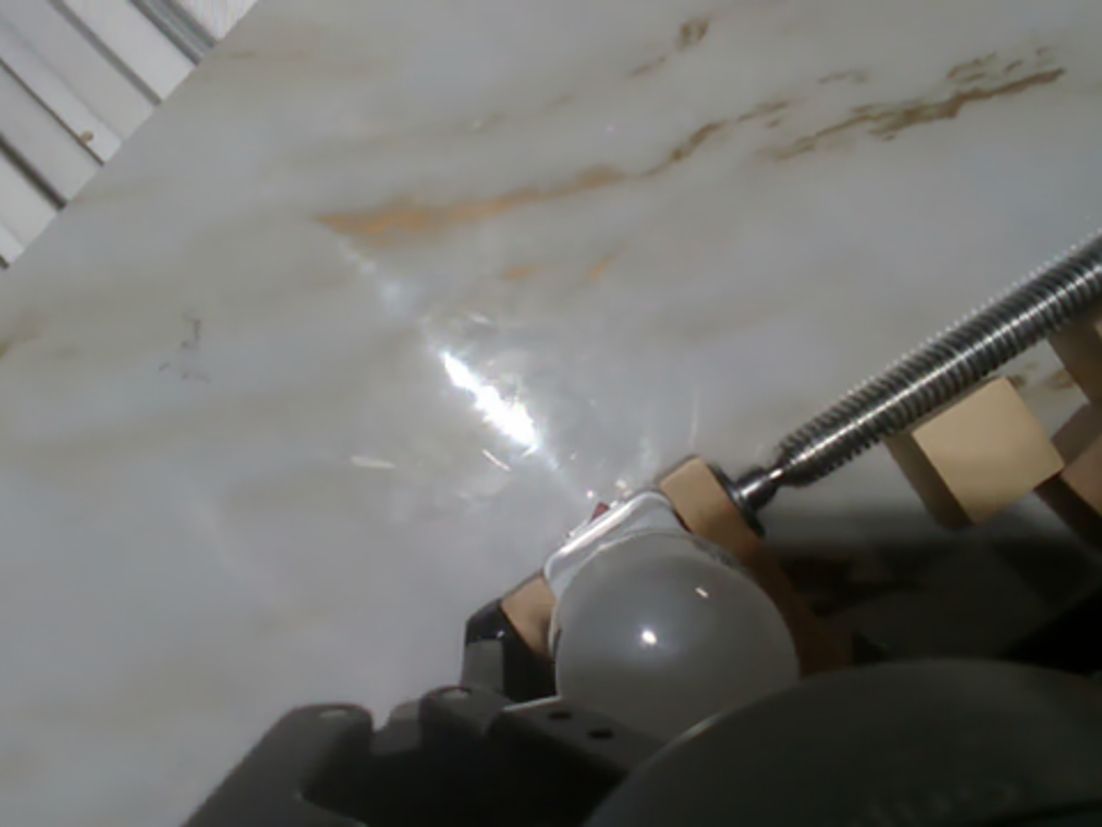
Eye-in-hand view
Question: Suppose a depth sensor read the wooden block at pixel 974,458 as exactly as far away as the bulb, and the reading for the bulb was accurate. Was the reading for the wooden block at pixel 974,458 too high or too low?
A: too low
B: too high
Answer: A

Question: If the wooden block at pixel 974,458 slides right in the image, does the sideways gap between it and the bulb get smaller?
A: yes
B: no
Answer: B

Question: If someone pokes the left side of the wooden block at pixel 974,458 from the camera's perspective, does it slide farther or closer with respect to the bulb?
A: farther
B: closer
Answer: A

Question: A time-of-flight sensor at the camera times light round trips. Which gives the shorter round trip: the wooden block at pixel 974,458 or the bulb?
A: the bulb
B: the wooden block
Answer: A

